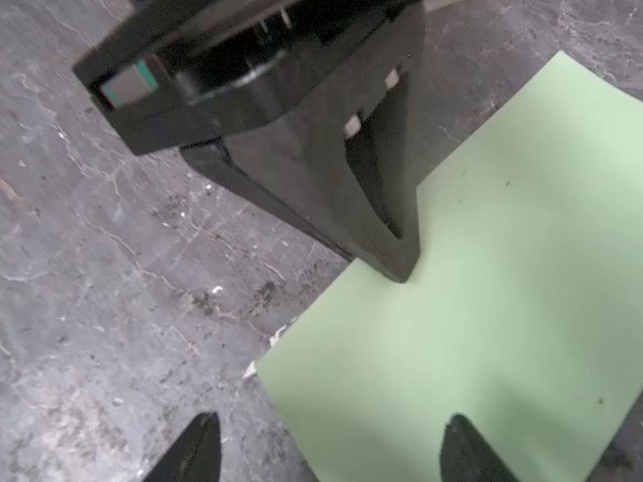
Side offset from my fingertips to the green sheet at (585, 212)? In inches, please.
The side offset from the fingertips to the green sheet works out to 4.1 inches right.

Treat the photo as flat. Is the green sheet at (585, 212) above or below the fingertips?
In the photo, the green sheet at (585, 212) is above the fingertips.

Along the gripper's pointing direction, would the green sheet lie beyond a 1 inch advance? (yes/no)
yes

